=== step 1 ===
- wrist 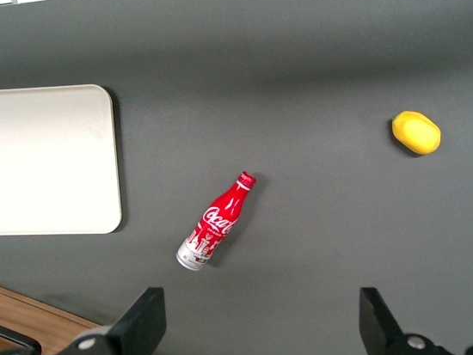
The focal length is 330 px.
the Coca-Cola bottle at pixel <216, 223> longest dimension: 19 cm
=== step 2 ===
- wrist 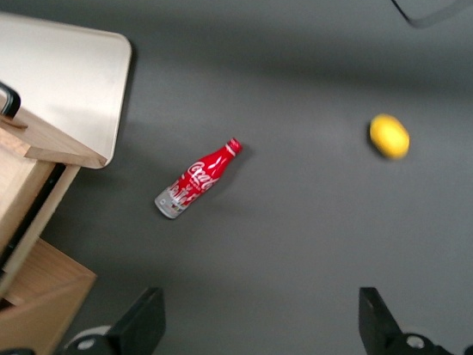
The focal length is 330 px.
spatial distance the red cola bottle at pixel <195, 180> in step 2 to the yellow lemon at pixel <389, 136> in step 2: 36 cm
